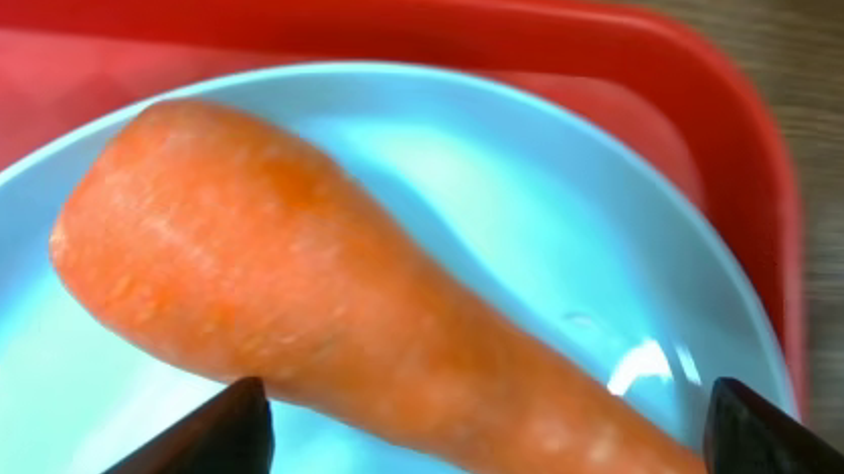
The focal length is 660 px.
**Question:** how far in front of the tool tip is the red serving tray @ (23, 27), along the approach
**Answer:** 5 cm

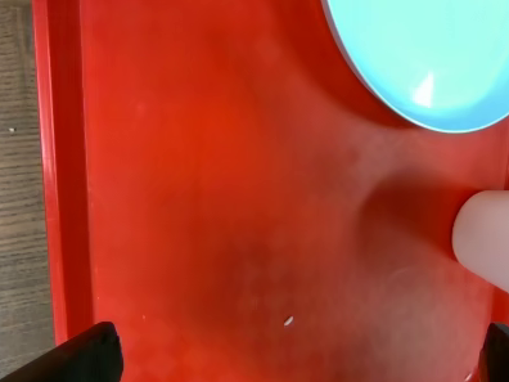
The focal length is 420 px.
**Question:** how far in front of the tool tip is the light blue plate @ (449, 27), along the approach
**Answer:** 20 cm

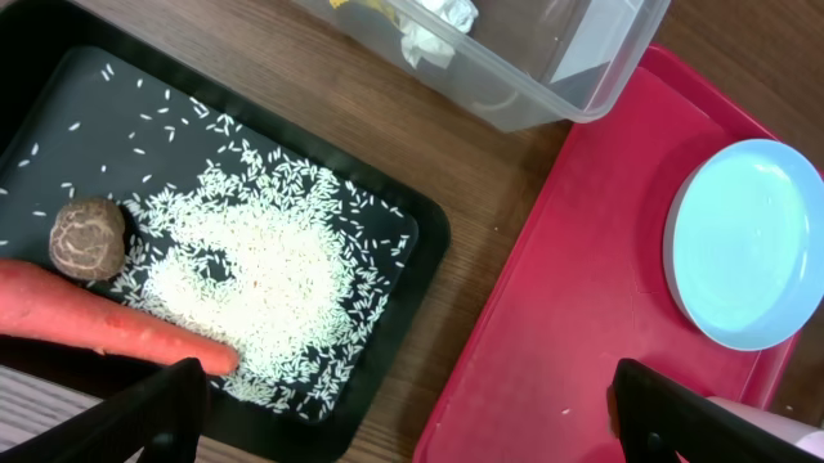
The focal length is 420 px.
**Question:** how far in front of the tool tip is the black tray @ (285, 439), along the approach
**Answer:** 12 cm

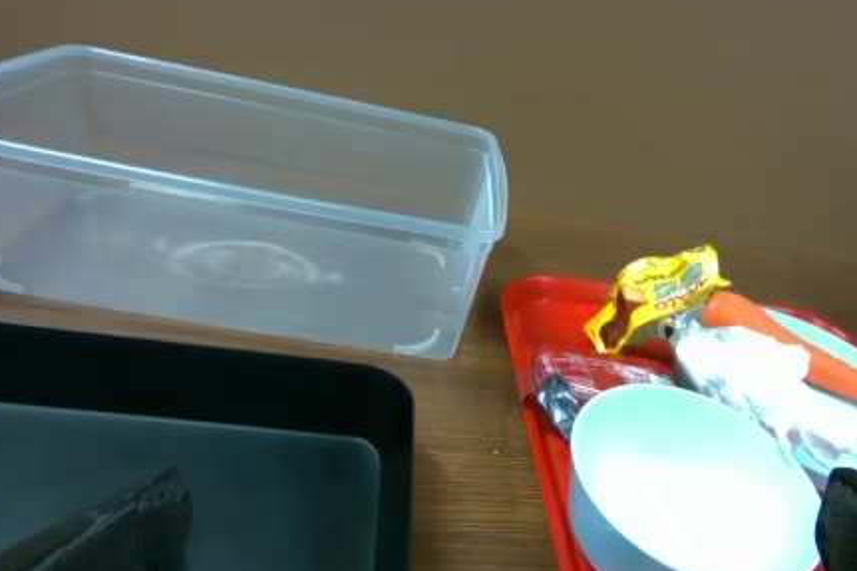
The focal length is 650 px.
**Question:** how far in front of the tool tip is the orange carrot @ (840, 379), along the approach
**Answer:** 31 cm

